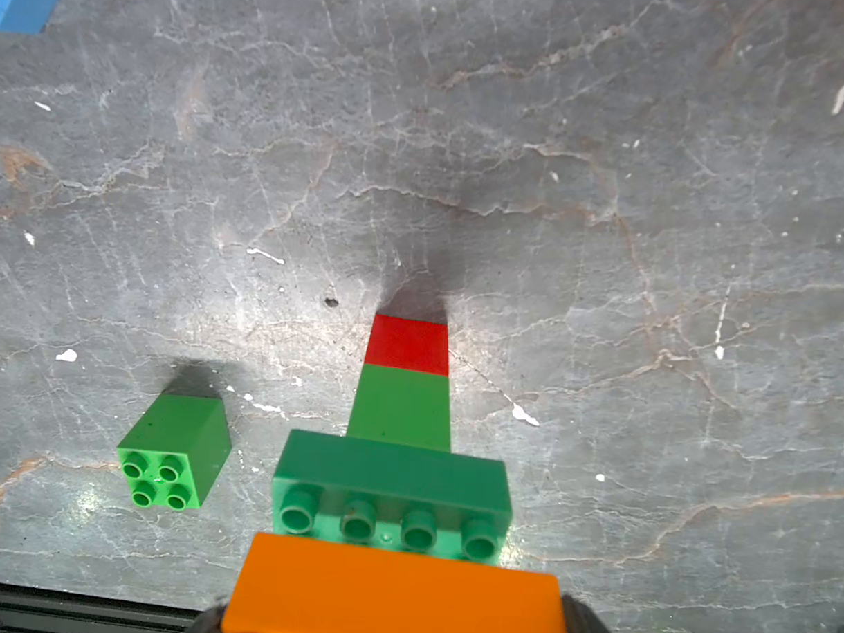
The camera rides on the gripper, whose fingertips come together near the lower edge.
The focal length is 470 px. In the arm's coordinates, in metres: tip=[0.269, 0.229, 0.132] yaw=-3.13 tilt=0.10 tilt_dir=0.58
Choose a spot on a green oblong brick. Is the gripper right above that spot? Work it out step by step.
Green oblong brick: at (393, 472)
Going straight down, the gripper lands at: (399, 631)
Error right in the image ≈ -0.005 m
Error up in the image ≈ 0.006 m
Image right, in the arm's axes = (cos(yaw), sin(yaw)) = (cos(-3.13), sin(-3.13)) = (-1.000, -0.012)
Image up, in the arm's axes = (-sin(yaw), cos(yaw)) = (0.012, -1.000)
Move = error right × image right + error up × image up = -0.005 × (-1.000, -0.012) + 0.006 × (0.012, -1.000) = (0.005, -0.006) m
Target = tip + move = (0.269, 0.229) + (0.005, -0.006) = (0.274, 0.223) m
Distance to move = √(0.005² + (-0.006)²) = 0.008 m
Lined up (within 0.02 m)? 0.008 < 0.02, so yes
